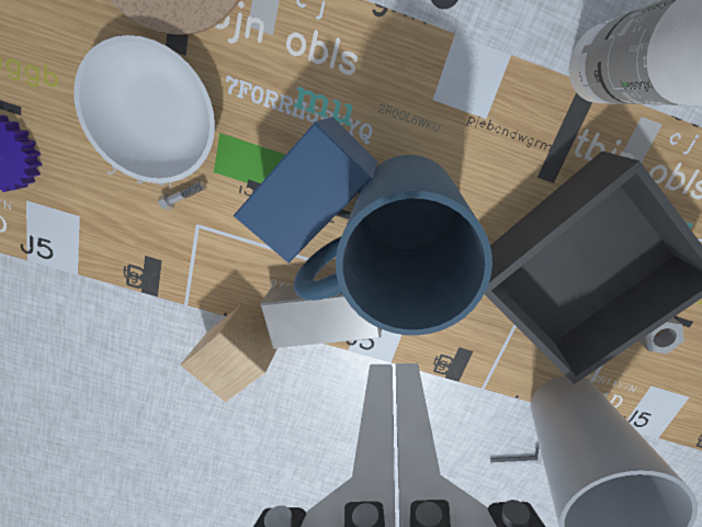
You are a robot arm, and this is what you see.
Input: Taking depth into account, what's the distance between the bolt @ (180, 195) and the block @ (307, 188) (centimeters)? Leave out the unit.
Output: 11.1
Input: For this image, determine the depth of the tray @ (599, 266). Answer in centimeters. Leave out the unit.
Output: 27.0
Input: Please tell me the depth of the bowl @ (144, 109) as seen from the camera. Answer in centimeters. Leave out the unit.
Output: 26.7
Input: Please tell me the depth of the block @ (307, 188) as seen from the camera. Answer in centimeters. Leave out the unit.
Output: 21.6
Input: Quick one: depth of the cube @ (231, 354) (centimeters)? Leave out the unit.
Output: 28.4
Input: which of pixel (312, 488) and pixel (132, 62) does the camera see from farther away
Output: pixel (312, 488)
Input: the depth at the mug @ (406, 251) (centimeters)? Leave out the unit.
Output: 27.6
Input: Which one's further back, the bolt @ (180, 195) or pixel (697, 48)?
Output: bolt @ (180, 195)
